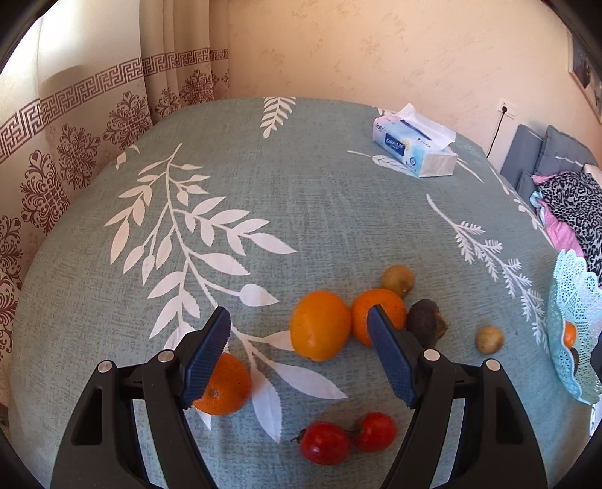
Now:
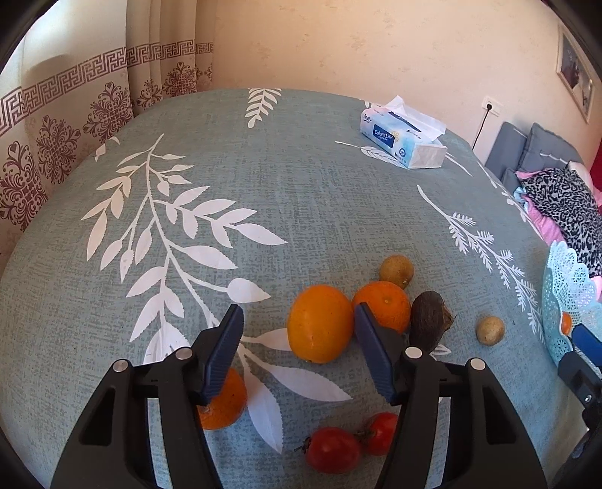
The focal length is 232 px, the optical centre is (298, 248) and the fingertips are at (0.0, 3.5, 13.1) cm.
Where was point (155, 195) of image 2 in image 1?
[174, 204]
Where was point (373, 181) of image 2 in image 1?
[381, 191]
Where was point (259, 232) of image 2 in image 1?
[270, 241]
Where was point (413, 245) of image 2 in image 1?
[418, 254]
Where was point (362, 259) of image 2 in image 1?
[366, 268]
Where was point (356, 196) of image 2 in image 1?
[364, 207]
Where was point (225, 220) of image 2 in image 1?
[240, 230]
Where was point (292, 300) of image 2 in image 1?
[296, 305]
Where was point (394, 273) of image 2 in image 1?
[395, 281]
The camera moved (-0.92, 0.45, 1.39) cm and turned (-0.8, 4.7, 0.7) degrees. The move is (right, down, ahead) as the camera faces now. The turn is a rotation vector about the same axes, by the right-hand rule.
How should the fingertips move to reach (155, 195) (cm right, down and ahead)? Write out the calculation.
In image 1: (174, 204)
Lens distortion: too large to triangulate
Depth ~ 19.3 cm
Right of the camera ~ -14.1 cm
Down from the camera ~ -5.2 cm
Offset = (right, down, depth) - fingertips = (-14.1, -5.2, 19.3) - (0.0, 3.5, 13.1) = (-14.1, -8.7, 6.2) cm
Between the fingers? no
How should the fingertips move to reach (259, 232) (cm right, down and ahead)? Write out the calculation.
In image 1: (270, 241)
Lens distortion: small
Corrected for the turn = (270, 241) rotated by (0.8, -4.7, -0.7) degrees = (250, 238)
Shift in x = 250 - 259 = -9 px, too small to triangulate
Depth ~ 18.2 cm
Right of the camera = (x - centre x) * depth / focal length = (259 - 298) * 18.2 / 232 = -3.1 cm
Down from the camera = (y - centre y) * depth / focal length = (232 - 248) * 18.2 / 232 = -1.3 cm
Offset = (right, down, depth) - fingertips = (-3.1, -1.3, 18.2) - (0.0, 3.5, 13.1) = (-3.1, -4.8, 5.1) cm
Between the fingers? no
